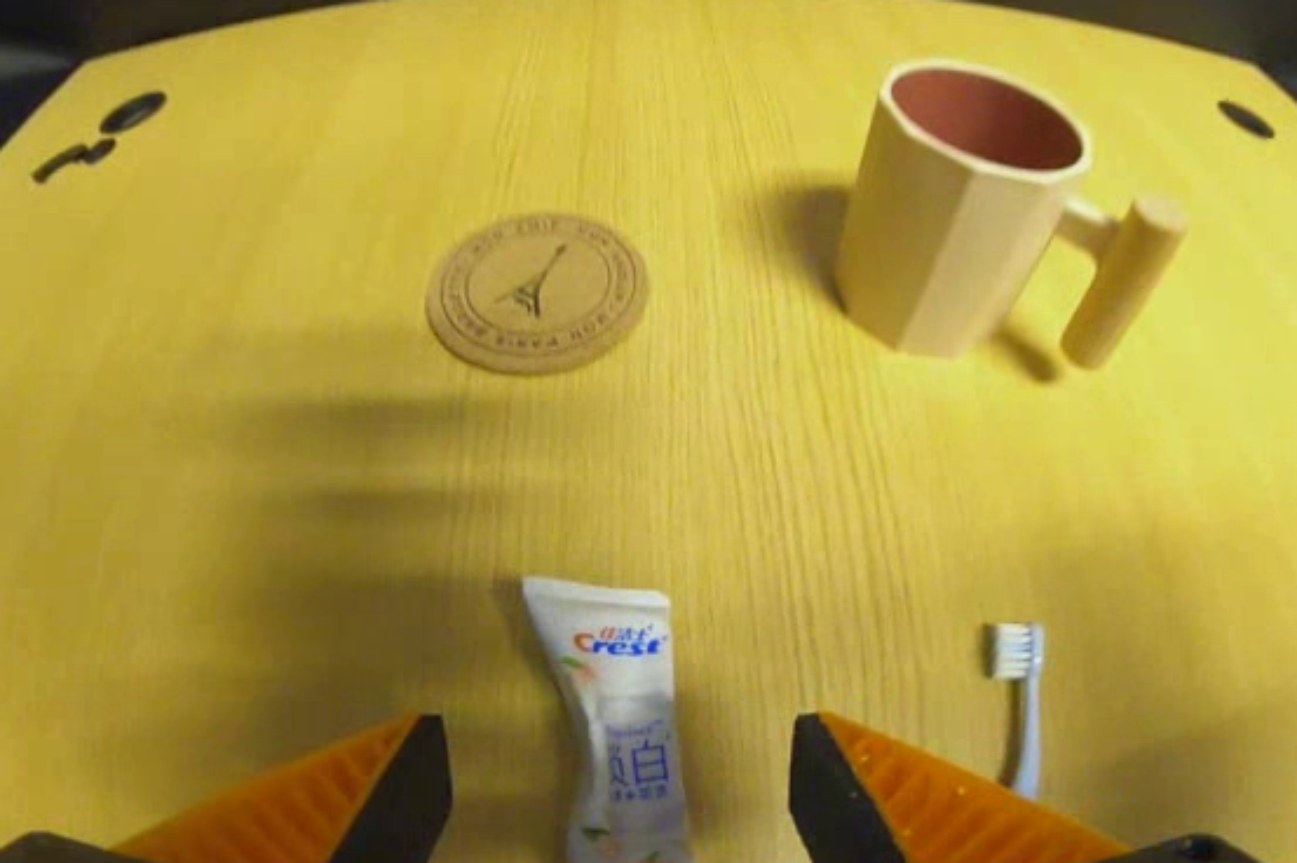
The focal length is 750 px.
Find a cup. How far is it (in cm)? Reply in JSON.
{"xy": [965, 205], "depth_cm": 22.4}
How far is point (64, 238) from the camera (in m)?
0.335
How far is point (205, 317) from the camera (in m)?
0.301
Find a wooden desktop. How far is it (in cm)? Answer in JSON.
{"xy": [116, 524], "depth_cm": 24.2}
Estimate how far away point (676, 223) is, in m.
0.336
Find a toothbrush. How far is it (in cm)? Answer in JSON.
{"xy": [1028, 739], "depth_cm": 19.3}
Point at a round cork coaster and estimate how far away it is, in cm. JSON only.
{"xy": [538, 289], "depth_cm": 30.7}
